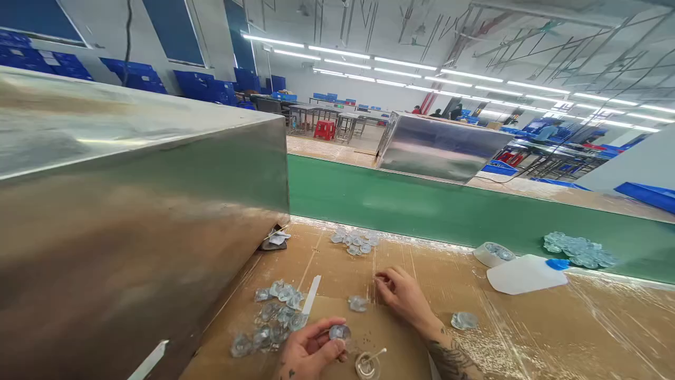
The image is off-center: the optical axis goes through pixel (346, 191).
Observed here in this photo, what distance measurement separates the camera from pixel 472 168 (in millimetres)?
1052

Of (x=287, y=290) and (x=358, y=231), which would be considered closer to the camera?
(x=287, y=290)

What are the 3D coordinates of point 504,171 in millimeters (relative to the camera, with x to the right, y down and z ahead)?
(2170, -356, 2264)

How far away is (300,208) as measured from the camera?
3.794 feet

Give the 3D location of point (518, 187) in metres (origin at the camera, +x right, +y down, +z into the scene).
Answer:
(1.310, -0.036, 1.254)

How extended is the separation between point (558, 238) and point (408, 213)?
645 mm

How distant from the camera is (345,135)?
3.94m

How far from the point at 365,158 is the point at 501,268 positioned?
0.97 metres

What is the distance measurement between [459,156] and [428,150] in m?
0.19

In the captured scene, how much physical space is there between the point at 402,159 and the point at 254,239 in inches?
39.74

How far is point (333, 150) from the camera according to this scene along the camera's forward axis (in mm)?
1198

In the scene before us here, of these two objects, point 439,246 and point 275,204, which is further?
point 439,246

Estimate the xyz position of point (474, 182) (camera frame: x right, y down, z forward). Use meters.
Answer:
(0.865, -0.077, 1.119)

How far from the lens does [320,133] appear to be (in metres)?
3.69

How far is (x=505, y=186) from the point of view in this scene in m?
1.21

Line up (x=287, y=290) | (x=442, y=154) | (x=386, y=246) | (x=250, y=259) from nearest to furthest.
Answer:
1. (x=287, y=290)
2. (x=250, y=259)
3. (x=386, y=246)
4. (x=442, y=154)

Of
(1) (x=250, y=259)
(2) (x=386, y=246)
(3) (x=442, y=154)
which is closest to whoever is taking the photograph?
(1) (x=250, y=259)

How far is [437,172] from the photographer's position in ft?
3.52

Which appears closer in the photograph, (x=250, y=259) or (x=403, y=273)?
(x=403, y=273)

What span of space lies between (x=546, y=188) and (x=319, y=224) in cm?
190.7

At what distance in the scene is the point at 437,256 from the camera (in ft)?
1.64

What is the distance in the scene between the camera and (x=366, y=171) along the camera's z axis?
3.523 ft

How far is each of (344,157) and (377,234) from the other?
2.477 ft
